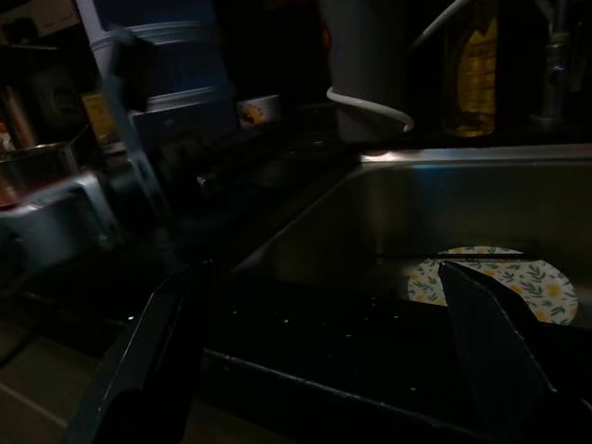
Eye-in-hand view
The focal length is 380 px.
Input: Give me the depth of the point at 558,240. No need to be exact.
Output: 19 inches.
Input: Do you think the point at 528,361 or the point at 349,234 is closer to the camera?
Output: The point at 528,361.
Input: Of the two, the point at 478,137 and the point at 472,274, which one is farther back?
Output: The point at 478,137.
Input: How far would I have to move to get from the point at 558,240 to the point at 478,137 in a straight line? No need to be exact.
Output: 7 inches.
